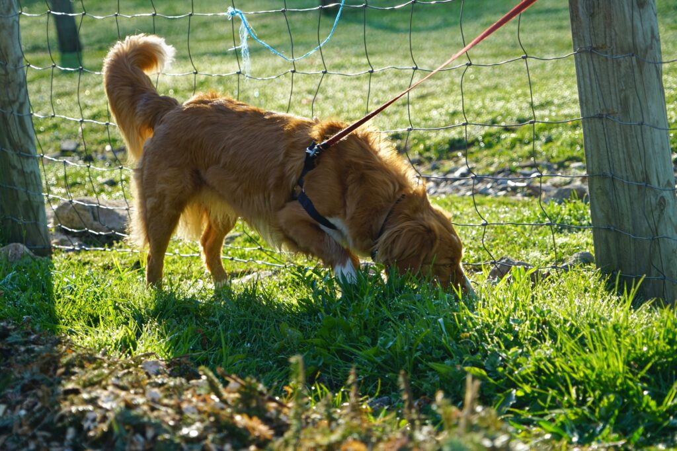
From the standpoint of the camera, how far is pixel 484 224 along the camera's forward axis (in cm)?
454

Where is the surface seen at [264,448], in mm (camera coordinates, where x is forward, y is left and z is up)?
(2461, 259, -785)

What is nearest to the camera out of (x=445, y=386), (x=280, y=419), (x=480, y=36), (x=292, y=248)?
(x=280, y=419)

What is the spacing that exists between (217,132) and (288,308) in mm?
1589

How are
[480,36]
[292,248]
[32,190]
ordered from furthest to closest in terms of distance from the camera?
[32,190], [292,248], [480,36]

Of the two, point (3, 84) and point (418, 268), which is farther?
point (3, 84)

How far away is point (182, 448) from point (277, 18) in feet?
77.0

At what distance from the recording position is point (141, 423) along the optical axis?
2.53 metres

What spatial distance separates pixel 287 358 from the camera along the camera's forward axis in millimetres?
3531

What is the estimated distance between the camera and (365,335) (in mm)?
3551

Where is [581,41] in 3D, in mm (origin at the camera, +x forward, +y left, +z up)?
(3777, -1310, 991)

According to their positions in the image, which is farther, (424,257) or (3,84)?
(3,84)

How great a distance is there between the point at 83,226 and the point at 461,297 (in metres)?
4.15

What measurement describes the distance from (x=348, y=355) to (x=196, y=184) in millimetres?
2131

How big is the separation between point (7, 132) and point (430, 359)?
404 centimetres

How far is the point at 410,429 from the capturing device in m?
2.69

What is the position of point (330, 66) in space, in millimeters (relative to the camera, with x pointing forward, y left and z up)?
(15289, 180, 3477)

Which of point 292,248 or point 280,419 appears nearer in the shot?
point 280,419

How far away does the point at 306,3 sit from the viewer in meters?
25.6

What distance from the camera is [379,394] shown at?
3240mm

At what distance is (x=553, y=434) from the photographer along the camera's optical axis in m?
2.70

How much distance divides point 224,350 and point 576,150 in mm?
5490

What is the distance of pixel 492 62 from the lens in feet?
43.6
